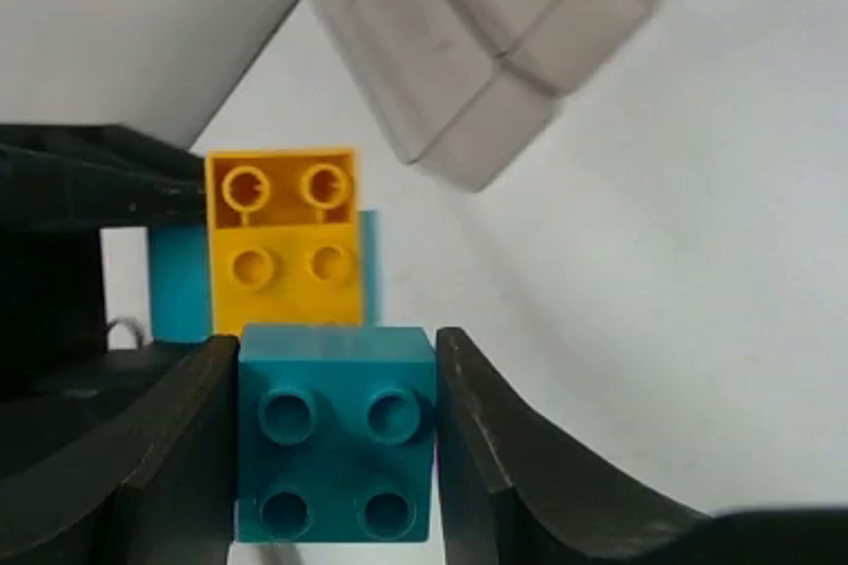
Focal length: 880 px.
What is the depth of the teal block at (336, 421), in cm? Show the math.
True size ≈ 3.3 cm
Endpoints: (335, 540), (338, 327)
Size in the image = √((338 - 335)² + (540 - 327)²) = 213 px
Depth = focal length × true size / size in the image = 880 × 3.3 / 213 = 13.6 cm
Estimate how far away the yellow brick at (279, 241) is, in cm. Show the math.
True size ≈ 3.0 cm
Endpoints: (209, 244), (356, 238)
Size in the image = √((356 - 209)² + (244 - 238)²) = 147 px
Depth = focal length × true size / size in the image = 880 × 3.0 / 147 = 18.0 cm
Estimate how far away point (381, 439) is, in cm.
13.0
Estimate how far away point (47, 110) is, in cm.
79.1
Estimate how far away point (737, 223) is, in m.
0.411
